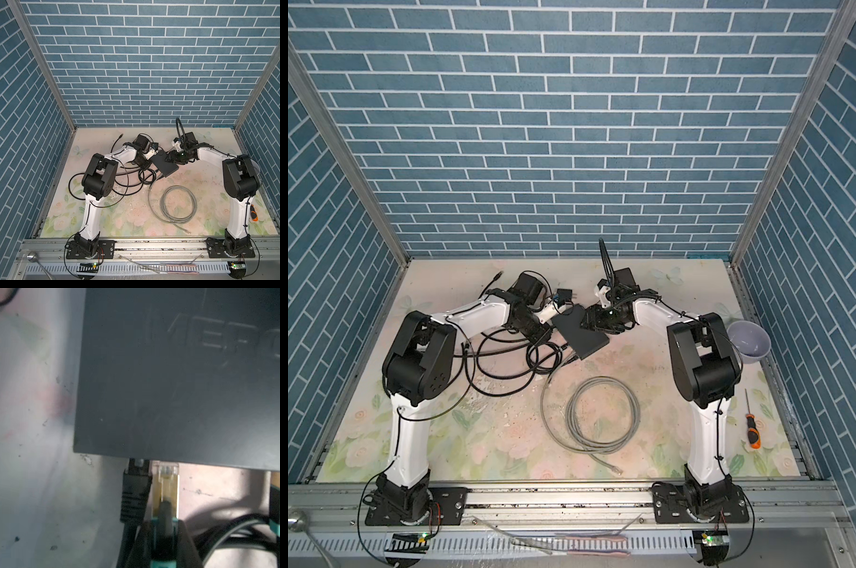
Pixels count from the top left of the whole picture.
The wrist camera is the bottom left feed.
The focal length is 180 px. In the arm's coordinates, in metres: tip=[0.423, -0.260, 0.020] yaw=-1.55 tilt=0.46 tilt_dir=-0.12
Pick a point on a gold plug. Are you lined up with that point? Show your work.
Gold plug: at (165, 489)
Spot straight below the gripper: (161, 526)
Offset right in the image ~ 0.001 m
Offset up in the image ~ 0.019 m
Image right, in the arm's axes = (cos(yaw), sin(yaw)) = (cos(-1.55), sin(-1.55)) = (0.021, -1.000)
Image up, in the arm's axes = (-sin(yaw), cos(yaw)) = (1.000, 0.021)
Move = offset right * image right + offset up * image up = 0.001 * (0.021, -1.000) + 0.019 * (1.000, 0.021) = (0.019, -0.001) m
Target = tip + move = (0.423, -0.260) + (0.019, -0.001) = (0.442, -0.261) m
Distance to move = sqrt(0.019**2 + (-0.001)**2) = 0.019 m
Lined up (within 0.02 m)? 0.019 < 0.02, so yes
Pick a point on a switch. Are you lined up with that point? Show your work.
Switch: at (247, 369)
Spot straight below the gripper: (161, 526)
Offset right in the image ~ 0.039 m
Offset up in the image ~ 0.071 m
Image right, in the arm's axes = (cos(yaw), sin(yaw)) = (cos(-1.55), sin(-1.55)) = (0.021, -1.000)
Image up, in the arm's axes = (-sin(yaw), cos(yaw)) = (1.000, 0.021)
Move = offset right * image right + offset up * image up = 0.039 * (0.021, -1.000) + 0.071 * (1.000, 0.021) = (0.072, -0.038) m
Target = tip + move = (0.423, -0.260) + (0.072, -0.038) = (0.495, -0.298) m
Distance to move = sqrt(0.072**2 + (-0.038)**2) = 0.081 m
Lined up (within 0.02 m)? 0.081 >= 0.02, so no
